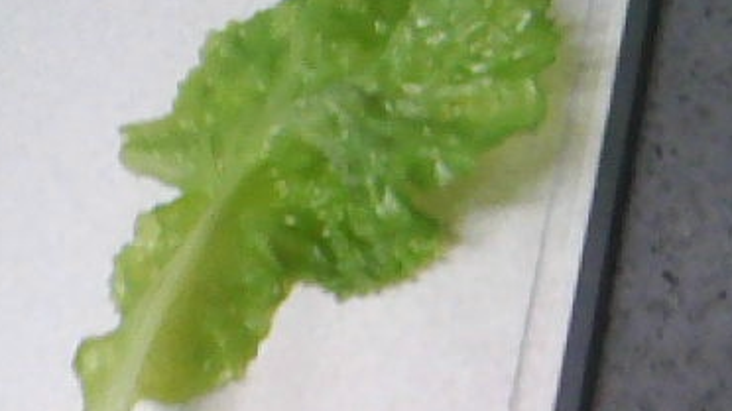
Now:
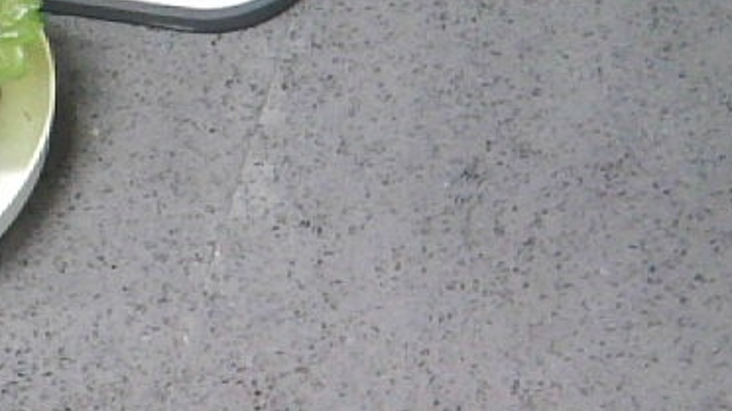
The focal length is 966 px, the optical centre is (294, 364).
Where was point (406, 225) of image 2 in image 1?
out of view
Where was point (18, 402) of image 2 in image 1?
out of view
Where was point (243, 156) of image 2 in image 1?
out of view
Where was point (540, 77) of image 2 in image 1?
out of view
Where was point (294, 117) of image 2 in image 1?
out of view
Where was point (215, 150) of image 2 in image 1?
out of view
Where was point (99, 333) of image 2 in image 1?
out of view
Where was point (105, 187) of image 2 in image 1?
out of view
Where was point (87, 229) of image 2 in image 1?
out of view
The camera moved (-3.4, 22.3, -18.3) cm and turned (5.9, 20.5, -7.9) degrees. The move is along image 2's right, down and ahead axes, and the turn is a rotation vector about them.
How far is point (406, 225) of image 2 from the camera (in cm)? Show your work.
In image 1: out of view, so can't triangulate
Estimated depth ≈ 34.7 cm
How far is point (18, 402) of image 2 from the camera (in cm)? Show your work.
In image 1: out of view, so can't triangulate
Estimated depth ≈ 32.4 cm
